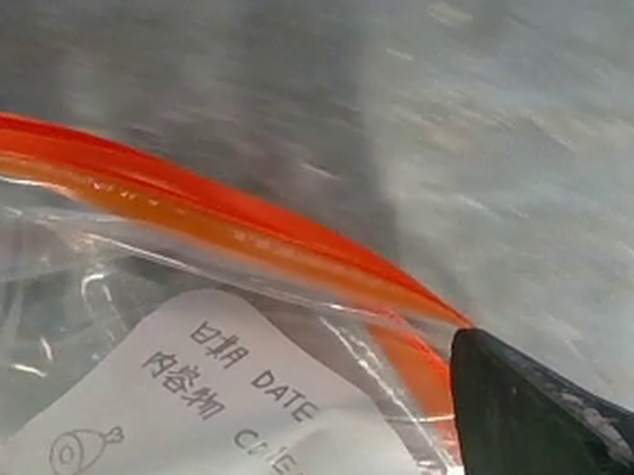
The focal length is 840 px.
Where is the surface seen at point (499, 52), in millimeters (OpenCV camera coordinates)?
(34, -34, 160)

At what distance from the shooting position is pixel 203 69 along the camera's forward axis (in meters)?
0.152

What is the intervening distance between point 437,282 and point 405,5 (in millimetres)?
56

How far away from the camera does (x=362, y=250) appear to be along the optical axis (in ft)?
0.550

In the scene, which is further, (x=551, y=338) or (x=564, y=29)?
(x=551, y=338)

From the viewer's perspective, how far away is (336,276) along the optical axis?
16.4cm

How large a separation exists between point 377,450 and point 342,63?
75 mm

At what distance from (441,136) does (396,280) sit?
2.9cm

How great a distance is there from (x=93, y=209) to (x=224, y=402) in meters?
0.045

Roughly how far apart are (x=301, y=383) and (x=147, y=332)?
0.103ft

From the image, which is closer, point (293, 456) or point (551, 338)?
point (293, 456)

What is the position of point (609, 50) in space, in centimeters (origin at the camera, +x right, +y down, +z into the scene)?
(5.5, -3.5, 16.4)

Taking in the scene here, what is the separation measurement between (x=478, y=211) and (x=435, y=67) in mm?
31

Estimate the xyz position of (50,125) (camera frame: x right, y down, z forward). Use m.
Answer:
(-0.048, -0.020, 0.148)

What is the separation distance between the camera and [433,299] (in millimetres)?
171

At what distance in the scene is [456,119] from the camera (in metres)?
0.163

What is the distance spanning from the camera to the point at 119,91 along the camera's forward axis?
0.494 ft

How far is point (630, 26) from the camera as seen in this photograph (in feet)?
0.535

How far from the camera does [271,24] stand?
151 millimetres

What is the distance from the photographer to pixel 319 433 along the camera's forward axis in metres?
0.163
